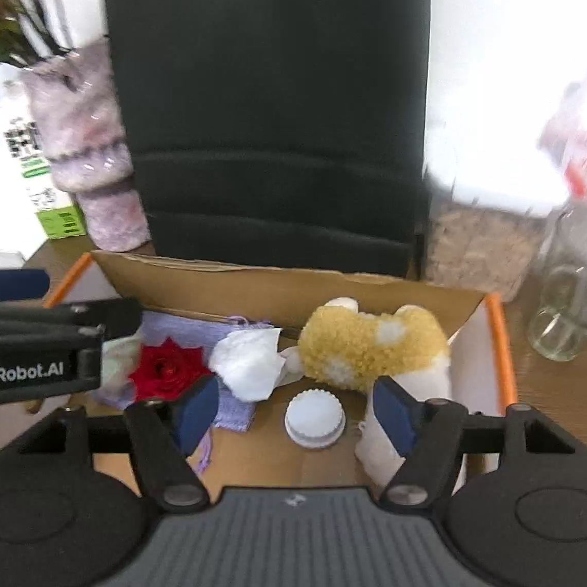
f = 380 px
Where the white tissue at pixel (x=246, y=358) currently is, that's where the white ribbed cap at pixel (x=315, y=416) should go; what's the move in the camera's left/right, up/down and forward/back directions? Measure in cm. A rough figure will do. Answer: left: 5, up: 4, forward: 1
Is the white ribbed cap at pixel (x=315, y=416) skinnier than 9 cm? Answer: yes
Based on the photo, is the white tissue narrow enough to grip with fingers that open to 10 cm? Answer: yes
